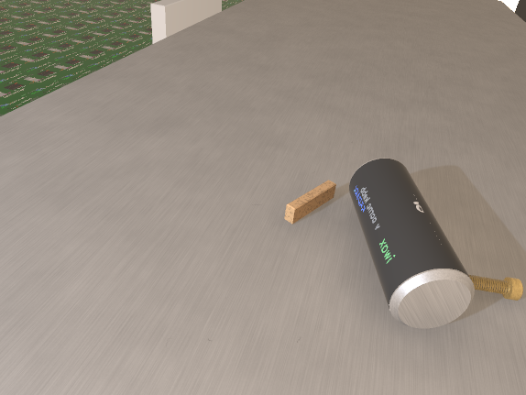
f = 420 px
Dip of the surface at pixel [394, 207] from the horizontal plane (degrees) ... 27
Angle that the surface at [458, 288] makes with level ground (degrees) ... 89
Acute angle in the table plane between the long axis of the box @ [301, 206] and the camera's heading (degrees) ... 41
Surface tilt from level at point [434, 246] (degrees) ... 3
